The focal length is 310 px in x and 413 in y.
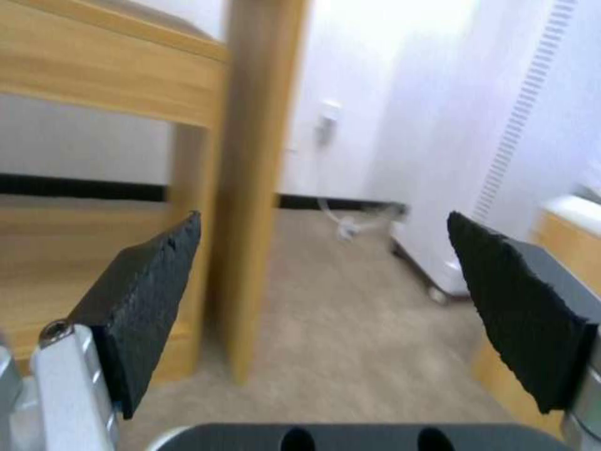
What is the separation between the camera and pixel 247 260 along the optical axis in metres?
0.564

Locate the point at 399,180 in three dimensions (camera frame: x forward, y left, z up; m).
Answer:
(1.632, -0.529, 0.178)

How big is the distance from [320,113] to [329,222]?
1.200 feet

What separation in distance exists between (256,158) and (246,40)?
0.574 ft

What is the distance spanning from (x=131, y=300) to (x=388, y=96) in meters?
1.473

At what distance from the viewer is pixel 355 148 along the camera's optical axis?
56.56 inches

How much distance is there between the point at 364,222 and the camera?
149.6cm

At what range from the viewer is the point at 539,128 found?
0.978 meters

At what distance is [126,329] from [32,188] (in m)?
1.194

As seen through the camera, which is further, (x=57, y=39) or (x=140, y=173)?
(x=140, y=173)

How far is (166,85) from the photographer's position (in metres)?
0.418

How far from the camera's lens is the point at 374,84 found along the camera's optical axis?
4.444 ft

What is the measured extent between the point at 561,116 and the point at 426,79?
0.587 m

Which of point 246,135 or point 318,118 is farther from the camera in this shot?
point 318,118

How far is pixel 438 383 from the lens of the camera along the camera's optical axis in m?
0.814

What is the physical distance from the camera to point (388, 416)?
69.4cm

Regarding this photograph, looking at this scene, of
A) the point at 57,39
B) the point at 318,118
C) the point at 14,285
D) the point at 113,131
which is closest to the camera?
the point at 57,39

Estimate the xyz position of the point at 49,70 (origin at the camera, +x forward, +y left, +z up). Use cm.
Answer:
(34.9, 29.2, 13.4)

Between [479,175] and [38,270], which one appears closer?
[38,270]

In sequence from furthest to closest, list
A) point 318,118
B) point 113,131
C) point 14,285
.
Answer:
1. point 318,118
2. point 113,131
3. point 14,285

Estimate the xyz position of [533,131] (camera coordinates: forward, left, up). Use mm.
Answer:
(968, -747, 226)

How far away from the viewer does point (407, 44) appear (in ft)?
4.431

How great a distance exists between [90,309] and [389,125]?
1.520 meters
